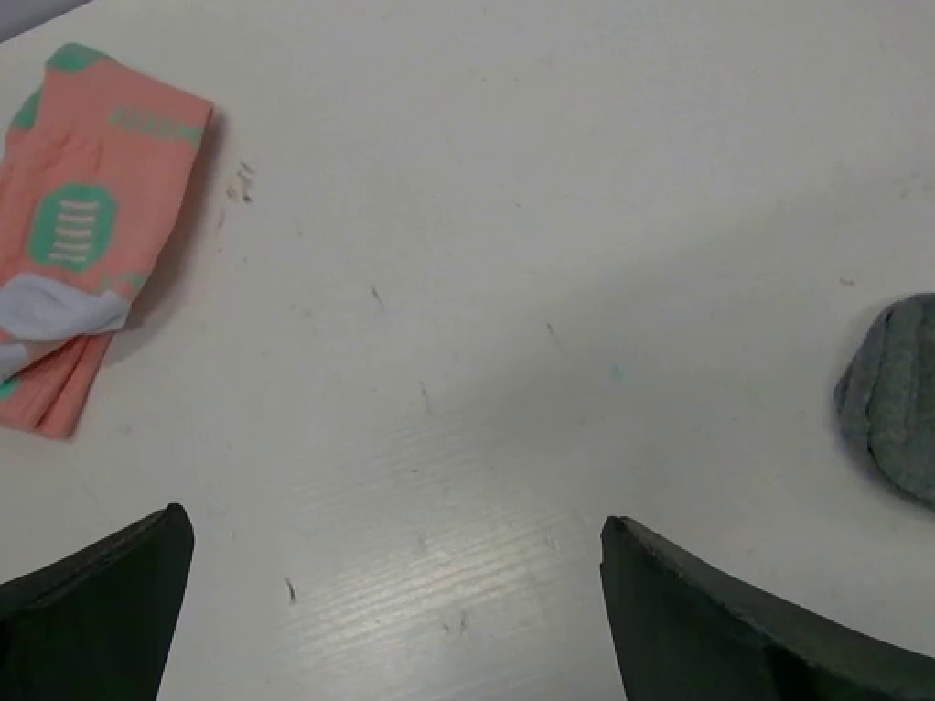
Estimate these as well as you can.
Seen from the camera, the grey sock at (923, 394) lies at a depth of 0.275 m.
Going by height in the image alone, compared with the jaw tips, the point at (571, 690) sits lower.
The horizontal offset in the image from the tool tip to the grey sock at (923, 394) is 0.199 m right.
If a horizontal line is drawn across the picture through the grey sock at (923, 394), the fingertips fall below it.
